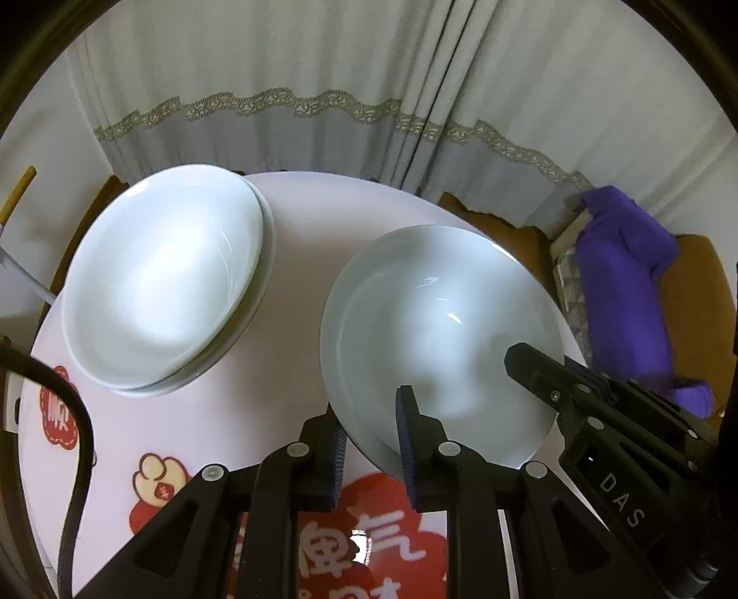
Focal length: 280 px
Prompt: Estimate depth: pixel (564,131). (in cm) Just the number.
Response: 61.5

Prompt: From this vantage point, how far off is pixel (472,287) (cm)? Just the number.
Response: 14.6

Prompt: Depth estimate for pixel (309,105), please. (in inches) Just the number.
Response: 27.4

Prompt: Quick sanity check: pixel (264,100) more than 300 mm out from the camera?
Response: yes

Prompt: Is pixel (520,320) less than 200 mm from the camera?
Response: yes

